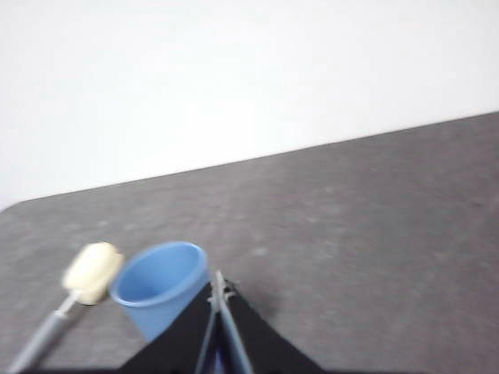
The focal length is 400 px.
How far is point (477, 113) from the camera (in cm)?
65.0
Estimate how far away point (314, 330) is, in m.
0.372
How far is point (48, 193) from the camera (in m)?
1.005
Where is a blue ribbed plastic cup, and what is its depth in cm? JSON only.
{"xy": [154, 286], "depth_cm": 38.5}
